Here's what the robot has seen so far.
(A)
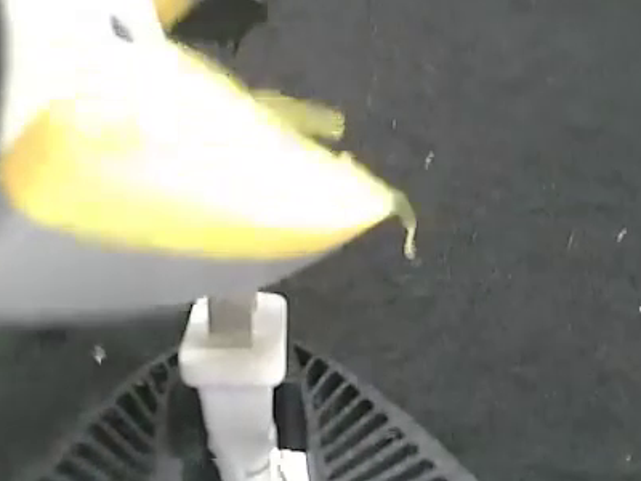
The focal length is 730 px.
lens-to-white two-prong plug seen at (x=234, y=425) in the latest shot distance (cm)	11.5
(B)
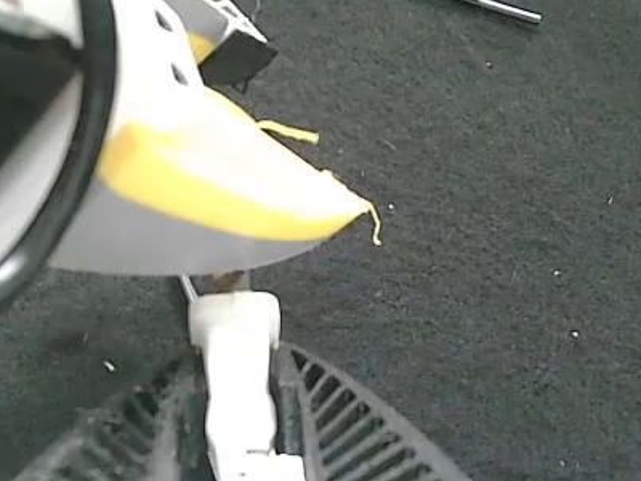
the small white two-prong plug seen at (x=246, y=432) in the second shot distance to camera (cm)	11.5
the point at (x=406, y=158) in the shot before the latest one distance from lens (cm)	20.8
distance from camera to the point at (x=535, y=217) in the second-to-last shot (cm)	21.1
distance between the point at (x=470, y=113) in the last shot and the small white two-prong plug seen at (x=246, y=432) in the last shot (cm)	19.6
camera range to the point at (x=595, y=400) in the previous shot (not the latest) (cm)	19.4
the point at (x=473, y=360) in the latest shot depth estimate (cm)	23.0
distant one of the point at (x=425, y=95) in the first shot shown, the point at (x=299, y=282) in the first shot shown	point at (x=425, y=95) in the first shot shown
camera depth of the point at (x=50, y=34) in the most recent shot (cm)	7.7
